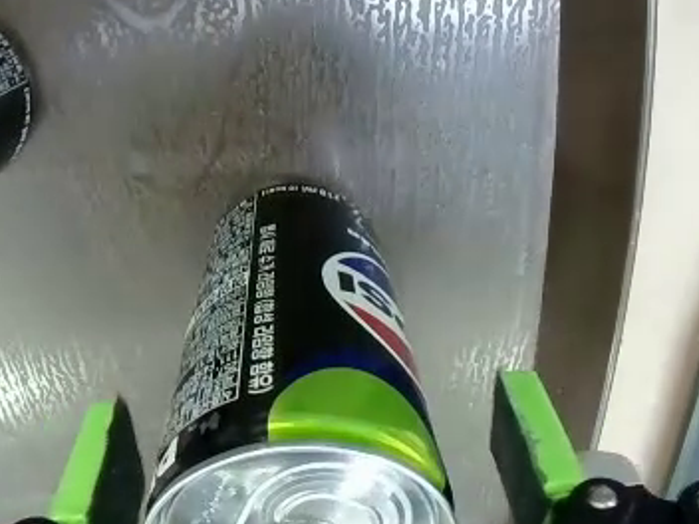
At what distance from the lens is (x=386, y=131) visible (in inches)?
8.01

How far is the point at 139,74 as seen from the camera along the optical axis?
7.46 inches

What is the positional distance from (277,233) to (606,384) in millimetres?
121

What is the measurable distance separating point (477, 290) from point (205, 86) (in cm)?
10.7

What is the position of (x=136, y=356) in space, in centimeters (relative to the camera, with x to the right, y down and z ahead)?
(-7.0, 3.2, 22.9)

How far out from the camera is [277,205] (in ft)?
0.623

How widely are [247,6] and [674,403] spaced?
8.50 inches

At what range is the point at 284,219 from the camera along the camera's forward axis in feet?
0.588

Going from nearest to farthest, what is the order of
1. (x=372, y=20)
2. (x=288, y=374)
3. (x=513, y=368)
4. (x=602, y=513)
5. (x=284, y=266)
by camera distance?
1. (x=602, y=513)
2. (x=288, y=374)
3. (x=284, y=266)
4. (x=372, y=20)
5. (x=513, y=368)

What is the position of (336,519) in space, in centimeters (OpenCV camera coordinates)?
(-0.2, 4.1, 11.0)

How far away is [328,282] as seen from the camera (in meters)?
0.148

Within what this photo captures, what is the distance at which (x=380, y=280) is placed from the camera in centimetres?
16.7

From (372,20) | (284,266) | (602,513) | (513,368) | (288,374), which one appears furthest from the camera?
(513,368)

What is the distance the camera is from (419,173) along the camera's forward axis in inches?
8.27

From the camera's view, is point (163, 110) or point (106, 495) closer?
point (106, 495)

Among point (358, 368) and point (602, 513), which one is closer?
point (602, 513)

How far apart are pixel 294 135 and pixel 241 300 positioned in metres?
0.072

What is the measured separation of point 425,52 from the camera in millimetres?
194

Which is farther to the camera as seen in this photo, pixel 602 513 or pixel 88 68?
pixel 88 68

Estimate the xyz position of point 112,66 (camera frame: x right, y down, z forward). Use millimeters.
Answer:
(-66, -55, 188)

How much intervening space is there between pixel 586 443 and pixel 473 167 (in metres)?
0.102

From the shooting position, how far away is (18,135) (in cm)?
17.8

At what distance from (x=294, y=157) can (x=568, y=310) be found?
0.331ft
